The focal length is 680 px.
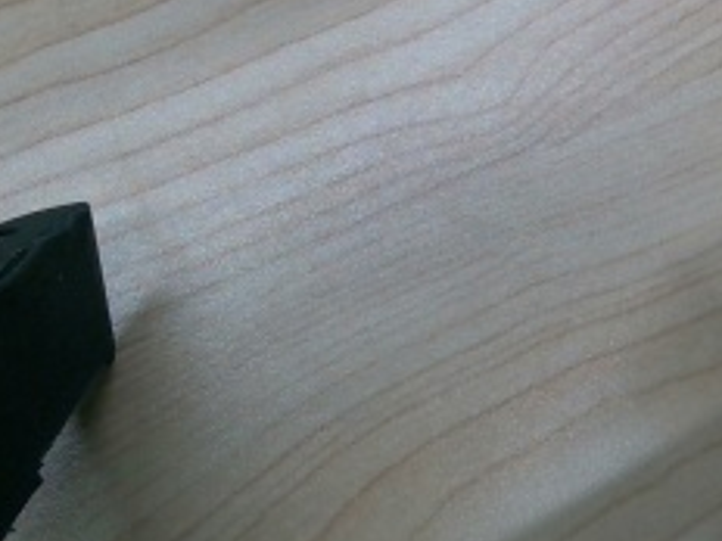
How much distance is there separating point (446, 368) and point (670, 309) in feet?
0.113

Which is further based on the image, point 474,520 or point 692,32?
point 692,32

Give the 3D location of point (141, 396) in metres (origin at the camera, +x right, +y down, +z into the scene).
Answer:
(-0.030, 0.017, 0.096)

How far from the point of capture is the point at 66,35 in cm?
11.8

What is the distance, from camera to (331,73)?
114 millimetres

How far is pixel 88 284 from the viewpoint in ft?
0.270

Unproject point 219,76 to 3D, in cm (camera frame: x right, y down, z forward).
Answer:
(-2.4, -3.3, 11.4)

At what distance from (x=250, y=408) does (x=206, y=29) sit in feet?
0.217

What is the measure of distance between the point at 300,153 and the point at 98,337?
0.042m

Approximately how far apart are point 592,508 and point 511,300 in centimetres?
3.0

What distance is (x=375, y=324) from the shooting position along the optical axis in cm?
9.8

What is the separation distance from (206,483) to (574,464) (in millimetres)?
49

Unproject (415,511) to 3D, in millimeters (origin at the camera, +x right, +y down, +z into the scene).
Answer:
(7, 32, 89)

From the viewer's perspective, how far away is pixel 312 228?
0.104 meters

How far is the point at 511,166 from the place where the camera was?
0.106 meters

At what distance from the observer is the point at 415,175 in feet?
0.349

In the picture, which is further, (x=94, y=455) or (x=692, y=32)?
(x=692, y=32)

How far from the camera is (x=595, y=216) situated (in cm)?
10.3

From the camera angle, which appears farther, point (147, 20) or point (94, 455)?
point (147, 20)

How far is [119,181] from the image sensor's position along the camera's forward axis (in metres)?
0.108

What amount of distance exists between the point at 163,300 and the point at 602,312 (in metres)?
0.064
